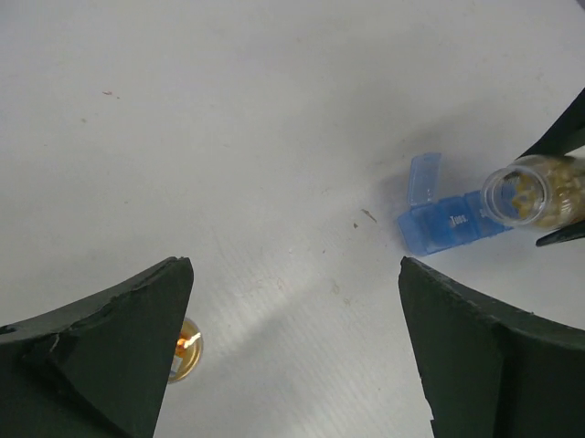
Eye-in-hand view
Exercise: find the lateral displacement from the fingertips to the bottle at column 537, row 193. 14.6 cm right.
find the forward offset of the bottle at column 537, row 193 from the fingertips along the gripper's pointing direction 7.0 cm.
